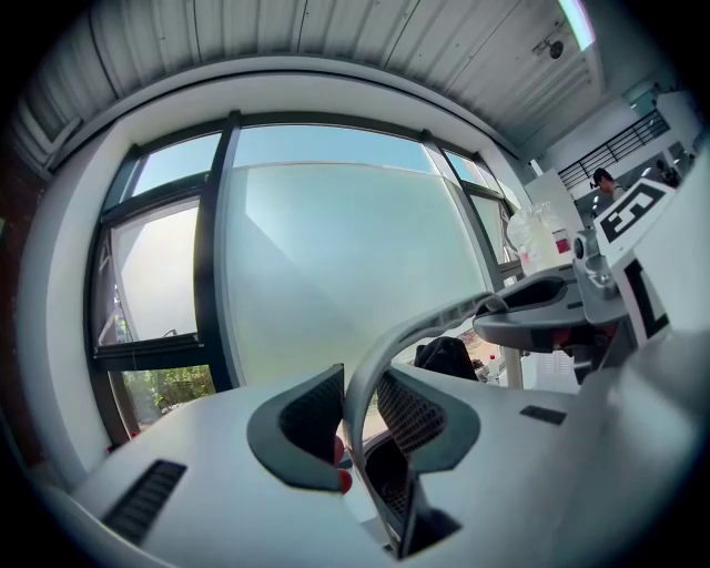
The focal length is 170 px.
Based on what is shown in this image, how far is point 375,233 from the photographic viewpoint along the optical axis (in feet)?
2.912

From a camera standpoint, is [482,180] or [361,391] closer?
[361,391]

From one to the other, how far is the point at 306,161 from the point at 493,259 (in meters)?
1.426

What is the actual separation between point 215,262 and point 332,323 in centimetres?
54.5

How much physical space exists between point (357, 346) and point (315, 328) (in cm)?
20.5

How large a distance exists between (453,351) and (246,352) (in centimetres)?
82.7

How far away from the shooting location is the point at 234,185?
2.357ft

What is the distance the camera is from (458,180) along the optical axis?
3.709 feet

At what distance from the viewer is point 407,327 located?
101mm

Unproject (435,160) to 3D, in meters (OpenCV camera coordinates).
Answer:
(0.714, -1.100, 1.243)

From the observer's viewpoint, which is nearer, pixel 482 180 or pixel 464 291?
pixel 464 291

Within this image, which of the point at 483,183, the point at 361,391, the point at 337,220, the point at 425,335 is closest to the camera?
the point at 361,391

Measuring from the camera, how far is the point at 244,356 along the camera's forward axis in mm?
582

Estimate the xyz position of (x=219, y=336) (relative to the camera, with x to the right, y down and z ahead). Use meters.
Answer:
(-0.487, 0.197, 0.481)

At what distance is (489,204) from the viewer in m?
1.404

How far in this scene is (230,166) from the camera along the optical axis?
0.703 m

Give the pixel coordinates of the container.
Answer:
(382, 356)

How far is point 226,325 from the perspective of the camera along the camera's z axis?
548 mm
